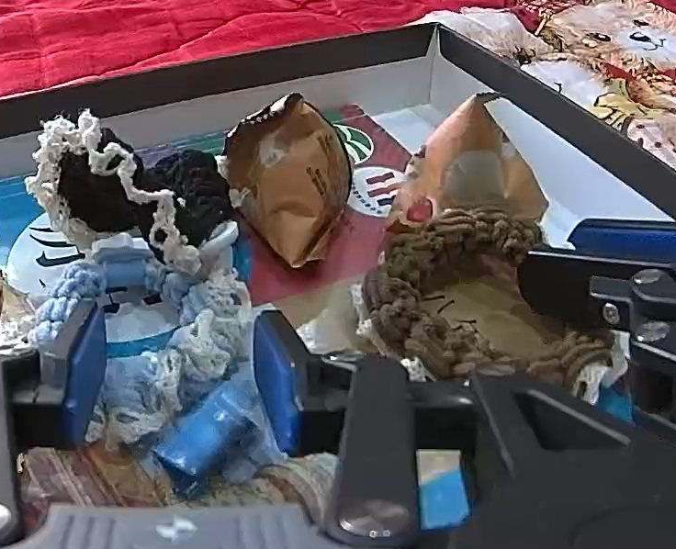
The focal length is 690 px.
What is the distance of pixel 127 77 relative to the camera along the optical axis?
23.6 cm

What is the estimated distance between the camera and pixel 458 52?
0.28 meters

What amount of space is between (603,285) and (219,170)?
0.12 metres

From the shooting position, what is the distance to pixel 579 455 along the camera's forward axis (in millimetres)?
78

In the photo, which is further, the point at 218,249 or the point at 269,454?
the point at 218,249

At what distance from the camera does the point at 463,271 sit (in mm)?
206

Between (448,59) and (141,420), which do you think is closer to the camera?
(141,420)

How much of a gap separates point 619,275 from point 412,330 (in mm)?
55

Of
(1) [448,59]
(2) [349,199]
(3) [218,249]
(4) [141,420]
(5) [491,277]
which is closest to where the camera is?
(4) [141,420]

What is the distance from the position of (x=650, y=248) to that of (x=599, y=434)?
0.10m

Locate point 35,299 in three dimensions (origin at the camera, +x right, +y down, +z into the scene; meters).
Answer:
(-0.089, 0.009, 0.190)

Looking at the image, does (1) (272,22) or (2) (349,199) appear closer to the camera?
(2) (349,199)

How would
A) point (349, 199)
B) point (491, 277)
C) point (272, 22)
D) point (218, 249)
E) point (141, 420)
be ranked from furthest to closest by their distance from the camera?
point (272, 22), point (349, 199), point (491, 277), point (218, 249), point (141, 420)

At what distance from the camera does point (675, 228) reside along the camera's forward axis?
166 mm

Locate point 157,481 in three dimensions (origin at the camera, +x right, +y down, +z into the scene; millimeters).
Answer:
(-40, 49, 151)

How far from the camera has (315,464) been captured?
0.16 meters

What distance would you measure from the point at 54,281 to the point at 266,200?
0.230 feet

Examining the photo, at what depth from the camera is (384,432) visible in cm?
8.5

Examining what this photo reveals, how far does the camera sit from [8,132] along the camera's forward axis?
22.1 cm

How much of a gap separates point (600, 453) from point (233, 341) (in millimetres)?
113

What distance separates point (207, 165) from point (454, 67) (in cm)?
13.9

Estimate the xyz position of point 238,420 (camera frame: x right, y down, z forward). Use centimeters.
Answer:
(-2.2, 3.4, 15.6)

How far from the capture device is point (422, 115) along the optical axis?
0.985 feet
